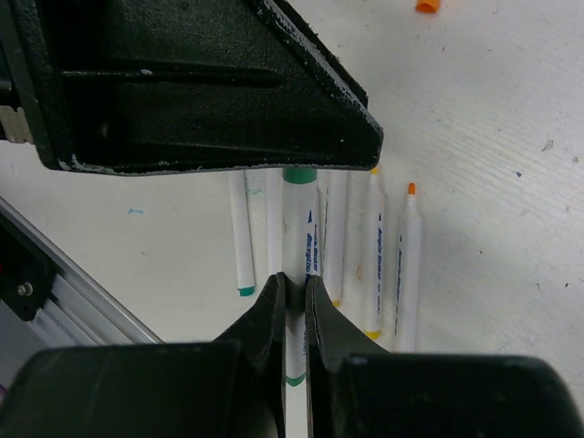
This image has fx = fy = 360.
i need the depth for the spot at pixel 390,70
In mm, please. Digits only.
220
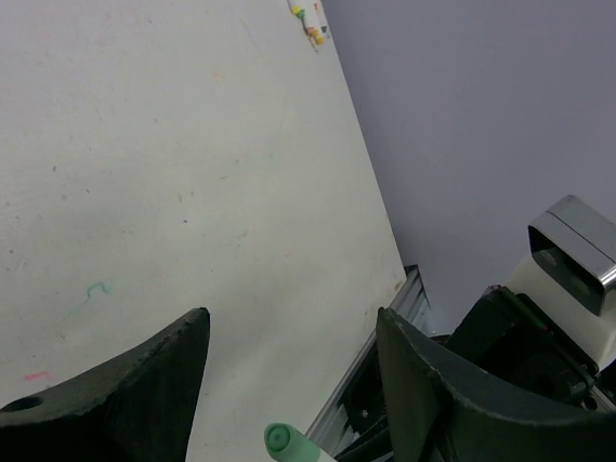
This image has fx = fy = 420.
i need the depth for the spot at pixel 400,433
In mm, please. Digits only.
111
